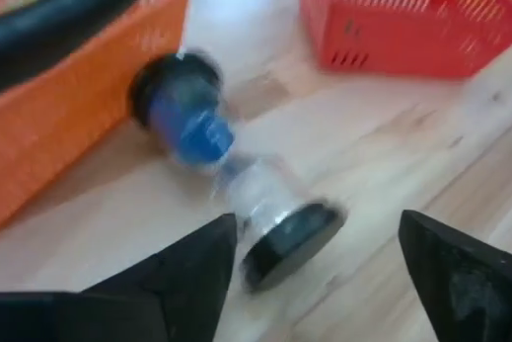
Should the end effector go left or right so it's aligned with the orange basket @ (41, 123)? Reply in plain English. The side of the gripper that the orange basket @ (41, 123) is on is the left.
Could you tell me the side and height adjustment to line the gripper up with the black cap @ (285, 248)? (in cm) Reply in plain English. Before approaching the black cap @ (285, 248), the arm must first move 1.3 cm left and 0.5 cm down.
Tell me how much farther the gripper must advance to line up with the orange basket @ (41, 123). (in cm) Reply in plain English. Along where the gripper points, the separation between its tips and the orange basket @ (41, 123) is 1.8 cm.
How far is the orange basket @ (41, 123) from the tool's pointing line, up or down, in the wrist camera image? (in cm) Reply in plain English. Measured in the wrist cam image, the orange basket @ (41, 123)'s vertical distance from the end effector's aim line is 3.2 cm up.
